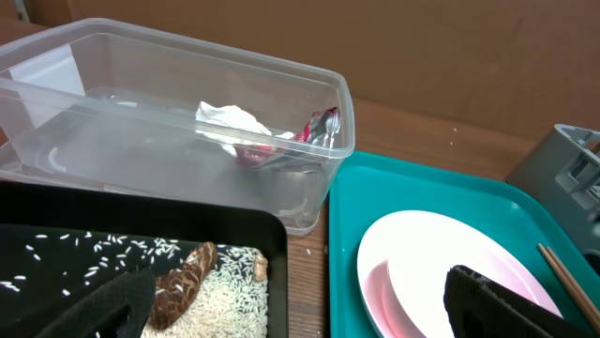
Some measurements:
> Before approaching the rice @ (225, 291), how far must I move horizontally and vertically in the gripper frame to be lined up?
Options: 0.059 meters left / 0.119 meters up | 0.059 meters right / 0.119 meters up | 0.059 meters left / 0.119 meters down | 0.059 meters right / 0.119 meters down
0.059 meters left / 0.119 meters down
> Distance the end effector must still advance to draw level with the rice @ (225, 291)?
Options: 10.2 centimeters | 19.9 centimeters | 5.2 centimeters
10.2 centimeters
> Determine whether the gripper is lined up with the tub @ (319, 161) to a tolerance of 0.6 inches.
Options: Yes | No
No
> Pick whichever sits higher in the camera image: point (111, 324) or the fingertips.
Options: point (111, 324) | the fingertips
the fingertips
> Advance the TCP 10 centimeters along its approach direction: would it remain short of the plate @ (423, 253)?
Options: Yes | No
Yes
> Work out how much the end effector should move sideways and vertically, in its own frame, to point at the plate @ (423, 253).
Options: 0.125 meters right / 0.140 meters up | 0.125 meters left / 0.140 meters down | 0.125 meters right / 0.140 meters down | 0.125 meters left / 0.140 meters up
0.125 meters right / 0.140 meters down
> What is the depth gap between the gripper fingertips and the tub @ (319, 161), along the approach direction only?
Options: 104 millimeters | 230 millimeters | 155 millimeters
155 millimeters
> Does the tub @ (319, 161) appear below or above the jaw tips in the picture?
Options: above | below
above
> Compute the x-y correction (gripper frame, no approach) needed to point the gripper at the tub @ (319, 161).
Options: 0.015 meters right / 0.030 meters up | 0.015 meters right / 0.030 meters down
0.015 meters right / 0.030 meters down
